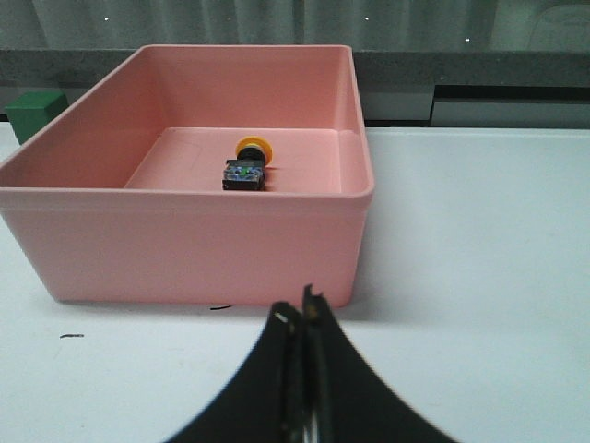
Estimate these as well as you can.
pixel (492, 366)/pixel (572, 133) farther from lens:
pixel (572, 133)
viewer distance to pixel (383, 197):
44 centimetres
spatial distance pixel (572, 133) to pixel (492, 366):
39 centimetres
